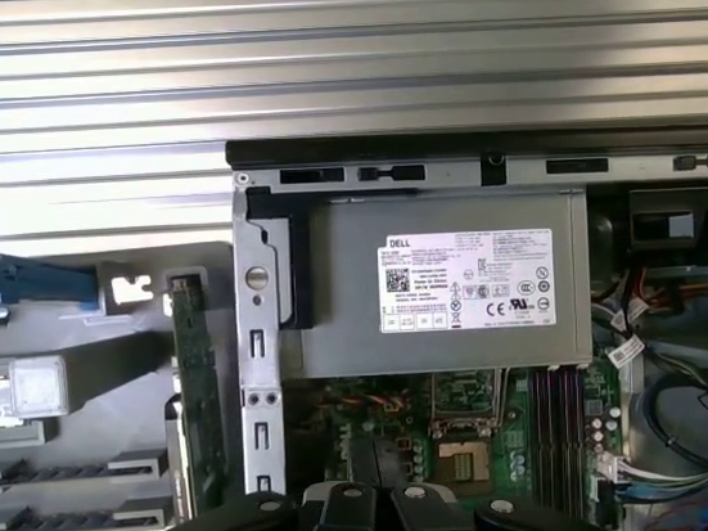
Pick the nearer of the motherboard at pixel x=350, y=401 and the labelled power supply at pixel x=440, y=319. The labelled power supply
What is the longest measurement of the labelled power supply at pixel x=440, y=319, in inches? 5 in
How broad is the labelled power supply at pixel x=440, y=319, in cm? 8 cm
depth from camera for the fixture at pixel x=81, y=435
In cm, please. 37 cm
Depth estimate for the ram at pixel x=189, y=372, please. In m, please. 0.31 m
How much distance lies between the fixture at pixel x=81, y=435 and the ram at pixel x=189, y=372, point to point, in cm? 13 cm
